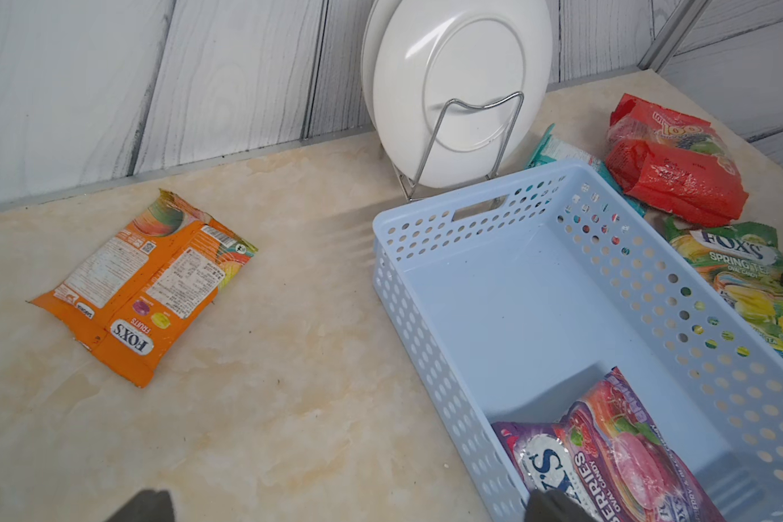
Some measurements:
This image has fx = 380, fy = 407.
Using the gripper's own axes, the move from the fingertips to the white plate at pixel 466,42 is 11.6 cm right, 11.3 cm up and 33.2 cm forward.
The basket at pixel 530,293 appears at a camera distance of 39.9 cm.
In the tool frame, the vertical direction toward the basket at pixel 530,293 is down.
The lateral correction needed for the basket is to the right.
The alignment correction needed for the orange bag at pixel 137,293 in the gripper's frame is 18.3 cm left and 7.8 cm down.
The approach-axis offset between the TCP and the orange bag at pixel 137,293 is 24.4 cm.
